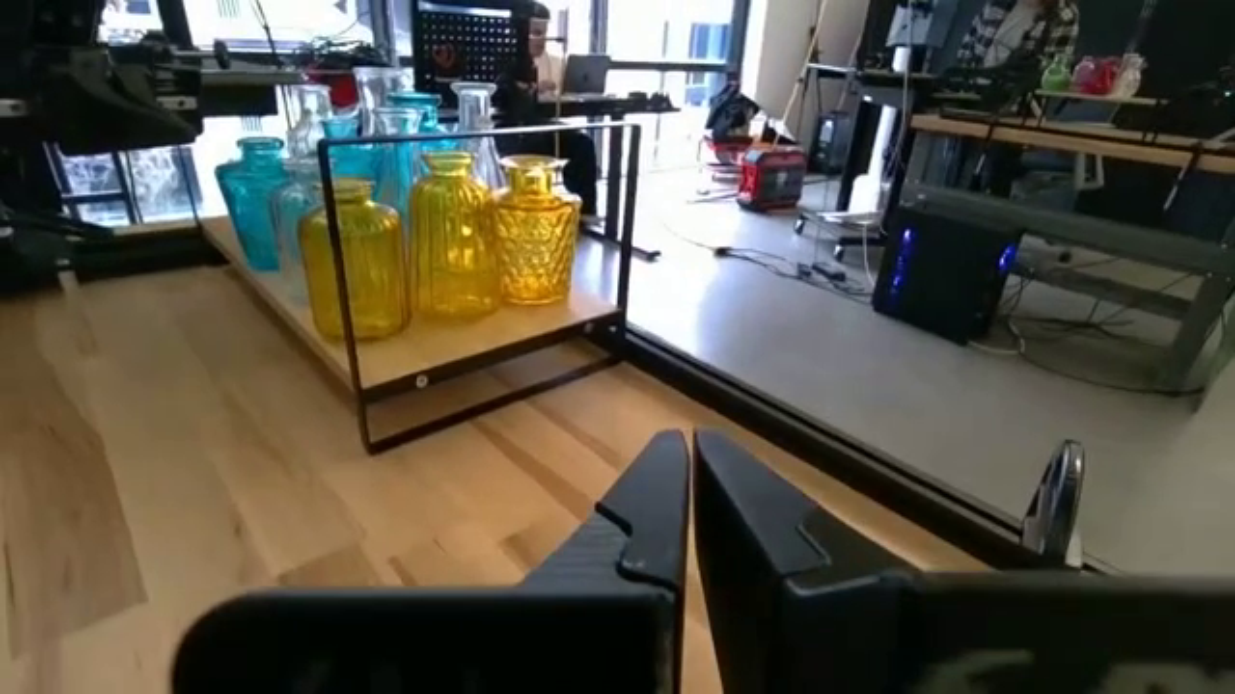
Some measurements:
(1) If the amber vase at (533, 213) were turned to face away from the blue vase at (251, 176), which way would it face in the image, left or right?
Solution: right
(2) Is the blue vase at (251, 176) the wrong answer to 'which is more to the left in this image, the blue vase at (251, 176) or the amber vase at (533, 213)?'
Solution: no
